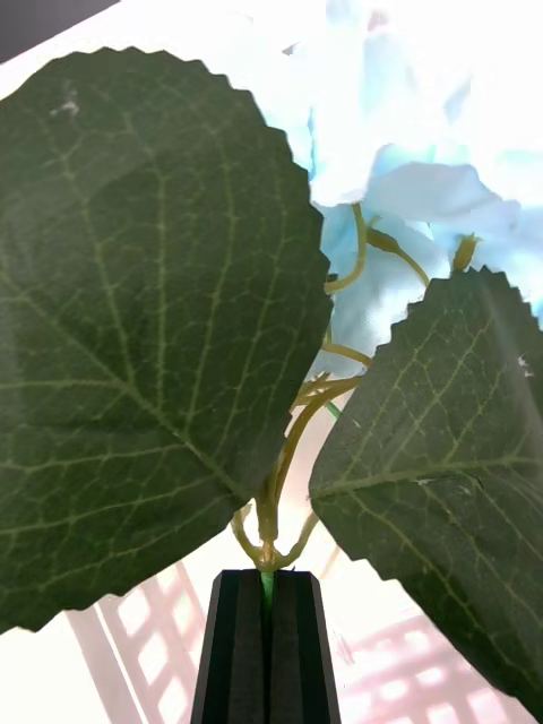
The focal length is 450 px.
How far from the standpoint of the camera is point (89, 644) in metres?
0.20

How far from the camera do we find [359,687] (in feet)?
0.90

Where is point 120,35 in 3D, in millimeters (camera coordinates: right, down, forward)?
(-106, -234, 314)

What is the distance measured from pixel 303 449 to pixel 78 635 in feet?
0.51

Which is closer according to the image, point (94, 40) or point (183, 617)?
point (183, 617)

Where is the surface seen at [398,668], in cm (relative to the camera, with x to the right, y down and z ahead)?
(8.0, 19.0, 27.2)

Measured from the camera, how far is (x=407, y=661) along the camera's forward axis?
272mm

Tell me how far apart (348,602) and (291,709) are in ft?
0.75

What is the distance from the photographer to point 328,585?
28.1 cm

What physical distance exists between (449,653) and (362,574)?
0.225 feet

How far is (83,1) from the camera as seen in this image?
1.046 ft

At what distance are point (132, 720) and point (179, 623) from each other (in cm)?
6.2

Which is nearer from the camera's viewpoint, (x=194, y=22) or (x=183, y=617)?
(x=183, y=617)

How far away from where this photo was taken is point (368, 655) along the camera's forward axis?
0.904ft

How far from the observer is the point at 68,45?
317 millimetres

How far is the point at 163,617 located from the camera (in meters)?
0.25

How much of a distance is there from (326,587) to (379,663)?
56mm

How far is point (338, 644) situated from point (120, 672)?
138 mm

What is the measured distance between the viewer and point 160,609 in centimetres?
25.5

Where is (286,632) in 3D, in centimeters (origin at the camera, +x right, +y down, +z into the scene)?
(0.4, 5.5, 8.9)
